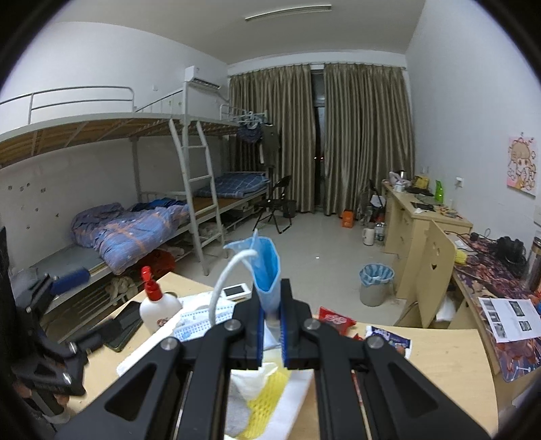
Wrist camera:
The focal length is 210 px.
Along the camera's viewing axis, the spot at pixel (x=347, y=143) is 293.4 centimetres out.
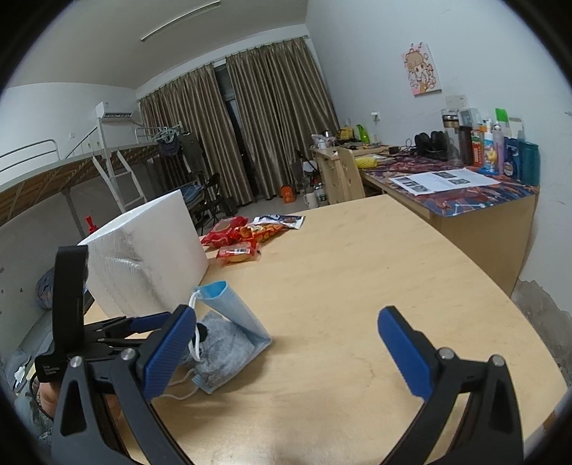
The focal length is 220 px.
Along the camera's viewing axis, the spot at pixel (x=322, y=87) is 284.4 centimetres out.
